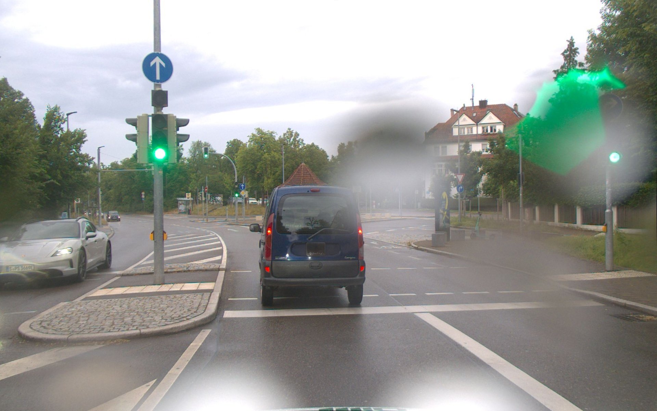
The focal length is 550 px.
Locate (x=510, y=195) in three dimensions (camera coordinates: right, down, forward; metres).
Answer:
(14.91, -0.53, 46.67)

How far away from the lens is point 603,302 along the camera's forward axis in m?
9.00

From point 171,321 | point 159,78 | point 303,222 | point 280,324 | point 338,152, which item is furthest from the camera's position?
point 338,152

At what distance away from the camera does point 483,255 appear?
16106 millimetres

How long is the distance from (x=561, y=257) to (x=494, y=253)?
2.20 metres

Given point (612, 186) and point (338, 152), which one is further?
point (338, 152)

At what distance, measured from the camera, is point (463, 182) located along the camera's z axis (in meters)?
45.5

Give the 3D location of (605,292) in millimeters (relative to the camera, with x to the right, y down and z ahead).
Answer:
(4595, 1453, 9349)

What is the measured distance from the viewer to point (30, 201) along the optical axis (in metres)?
31.2

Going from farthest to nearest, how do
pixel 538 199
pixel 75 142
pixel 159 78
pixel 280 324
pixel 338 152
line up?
pixel 338 152, pixel 538 199, pixel 75 142, pixel 159 78, pixel 280 324

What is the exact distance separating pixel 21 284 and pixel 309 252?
7697 millimetres

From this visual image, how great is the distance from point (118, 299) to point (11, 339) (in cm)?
252

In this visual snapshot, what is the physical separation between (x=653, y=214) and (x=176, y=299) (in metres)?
32.1

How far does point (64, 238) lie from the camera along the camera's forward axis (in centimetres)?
1285

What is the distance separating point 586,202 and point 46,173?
33352mm

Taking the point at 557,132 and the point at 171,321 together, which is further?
the point at 557,132

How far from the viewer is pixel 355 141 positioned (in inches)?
2989

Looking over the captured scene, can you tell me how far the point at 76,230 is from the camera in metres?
14.1

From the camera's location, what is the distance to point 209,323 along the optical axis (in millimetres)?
7241

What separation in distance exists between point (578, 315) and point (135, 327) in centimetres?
601

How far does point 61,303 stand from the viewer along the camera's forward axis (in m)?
9.47

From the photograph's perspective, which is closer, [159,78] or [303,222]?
[303,222]

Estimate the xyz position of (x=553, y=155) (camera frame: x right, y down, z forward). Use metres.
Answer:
(14.68, -2.96, 36.92)
